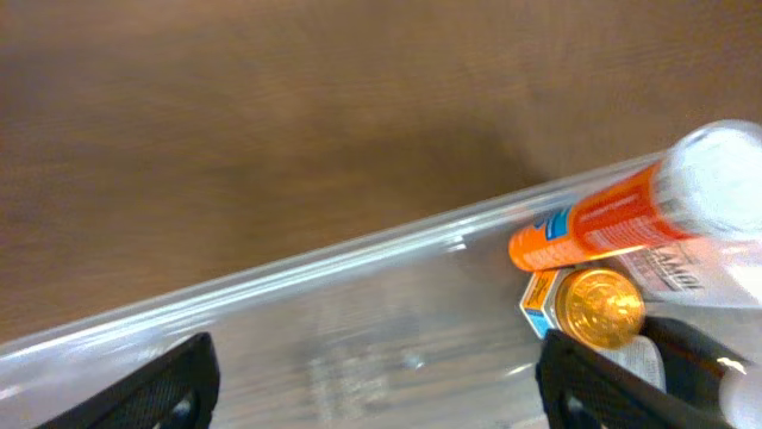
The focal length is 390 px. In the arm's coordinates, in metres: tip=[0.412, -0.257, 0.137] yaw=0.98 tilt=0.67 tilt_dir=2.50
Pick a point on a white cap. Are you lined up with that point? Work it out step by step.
White cap: pixel (710, 173)
Spot straight below the gripper: (370, 321)
Error right in the picture ~ 0.103 m
Error up in the picture ~ 0.052 m
Picture right, in the arm's axes = (cos(yaw), sin(yaw)) = (cos(0.98), sin(0.98)) = (0.557, 0.830)
Picture up, in the arm's axes = (-sin(yaw), cos(yaw)) = (-0.830, 0.557)
Move = error right * picture right + error up * picture up = 0.103 * (0.557, 0.830) + 0.052 * (-0.830, 0.557) = (0.014, 0.114) m
Goal = tip + move = (0.412, -0.257) + (0.014, 0.114) = (0.426, -0.143) m
Distance to move = sqrt(0.014**2 + 0.114**2) = 0.115 m
Lined up (within 0.02 m)? 0.115 >= 0.02, so no
